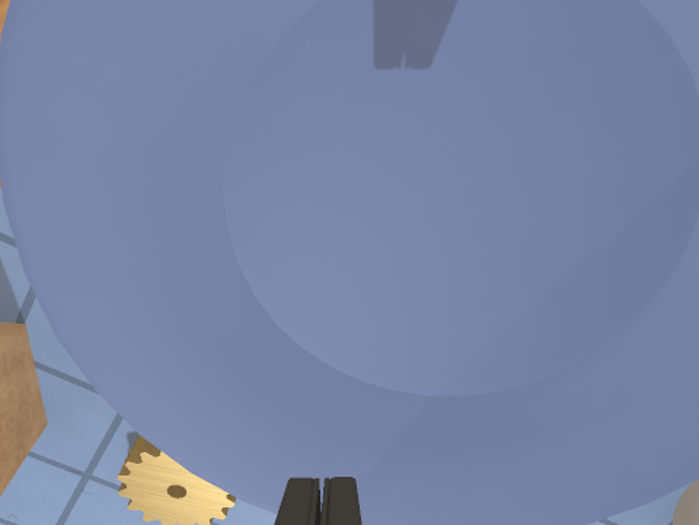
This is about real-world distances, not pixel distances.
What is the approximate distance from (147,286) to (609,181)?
138 mm

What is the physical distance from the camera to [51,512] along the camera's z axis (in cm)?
25.2

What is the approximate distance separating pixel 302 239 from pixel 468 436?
0.093 meters

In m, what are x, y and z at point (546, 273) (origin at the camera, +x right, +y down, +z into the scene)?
(0.061, 0.003, 0.188)

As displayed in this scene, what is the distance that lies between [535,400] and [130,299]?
13.6 cm

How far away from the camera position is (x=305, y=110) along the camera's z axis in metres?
0.167

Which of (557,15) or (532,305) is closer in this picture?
(557,15)

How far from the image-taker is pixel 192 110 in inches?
6.46

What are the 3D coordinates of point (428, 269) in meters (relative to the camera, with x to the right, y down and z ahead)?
(0.025, 0.002, 0.189)

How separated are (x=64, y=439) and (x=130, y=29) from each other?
15.7cm

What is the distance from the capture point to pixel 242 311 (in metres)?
0.196

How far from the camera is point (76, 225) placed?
16.9 cm

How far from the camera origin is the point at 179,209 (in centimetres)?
17.8

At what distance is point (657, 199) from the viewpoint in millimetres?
175

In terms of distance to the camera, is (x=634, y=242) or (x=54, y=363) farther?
(x=54, y=363)

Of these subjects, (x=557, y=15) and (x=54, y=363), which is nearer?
(x=557, y=15)

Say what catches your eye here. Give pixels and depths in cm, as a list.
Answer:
- gear (169, 489): 22.8 cm
- plate (434, 236): 18.3 cm

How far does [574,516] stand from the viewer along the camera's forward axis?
8.36 inches
